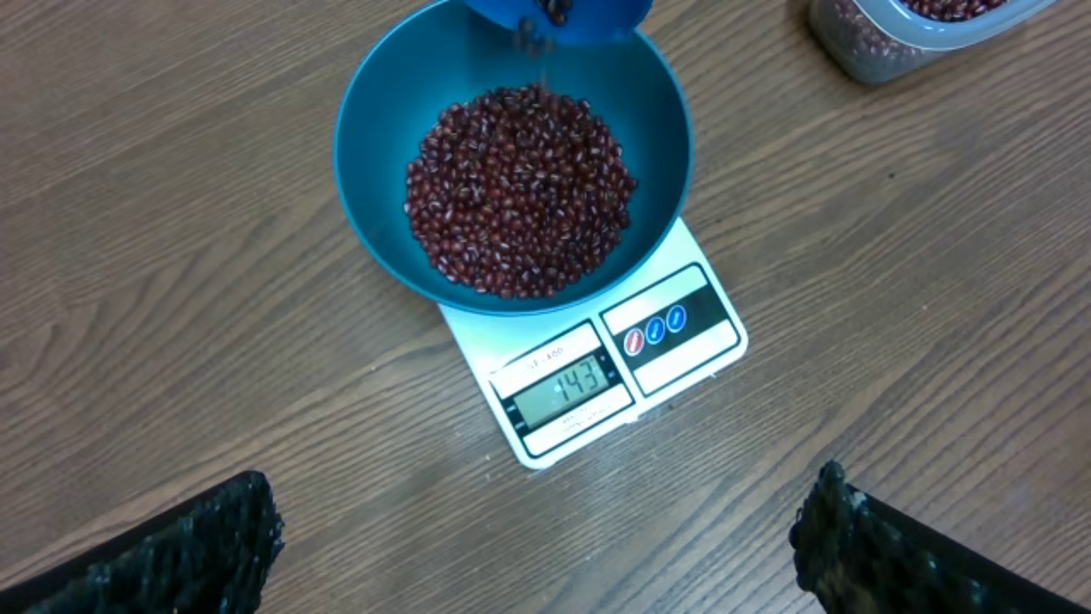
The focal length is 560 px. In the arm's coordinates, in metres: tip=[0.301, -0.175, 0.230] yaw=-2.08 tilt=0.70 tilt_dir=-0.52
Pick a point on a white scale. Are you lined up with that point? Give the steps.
White scale: at (582, 365)
Where the gripper would land if lowered straight down: (540, 462)
Gap right in the image ≈ 0.023 m
Gap up in the image ≈ 0.054 m
Image right, in the arm's axes = (cos(yaw), sin(yaw)) = (cos(-2.08), sin(-2.08)) = (-0.487, -0.873)
Image up, in the arm's axes = (-sin(yaw), cos(yaw)) = (0.873, -0.487)
Move = gap right · image right + gap up · image up = 0.023 · (-0.487, -0.873) + 0.054 · (0.873, -0.487) = (0.036, -0.046) m
Target = tip + move = (0.301, -0.175) + (0.036, -0.046) = (0.337, -0.221) m
Distance to move = √(0.036² + (-0.046)²) = 0.058 m
Lined up (within 0.02 m)? 0.058 ≥ 0.02, so no
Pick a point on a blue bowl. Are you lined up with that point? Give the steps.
Blue bowl: at (445, 58)
Where the gripper would land if lowered straight down: (540, 462)
Gap right in the image ≈ -0.055 m
Gap up in the image ≈ 0.213 m
Image right, in the arm's axes = (cos(yaw), sin(yaw)) = (cos(-2.08), sin(-2.08)) = (-0.487, -0.873)
Image up, in the arm's axes = (-sin(yaw), cos(yaw)) = (0.873, -0.487)
Move = gap right · image right + gap up · image up = -0.055 · (-0.487, -0.873) + 0.213 · (0.873, -0.487) = (0.213, -0.056) m
Target = tip + move = (0.301, -0.175) + (0.213, -0.056) = (0.514, -0.231) m
Distance to move = √(0.213² + (-0.056)²) = 0.220 m
Lined up (within 0.02 m)? 0.220 ≥ 0.02, so no
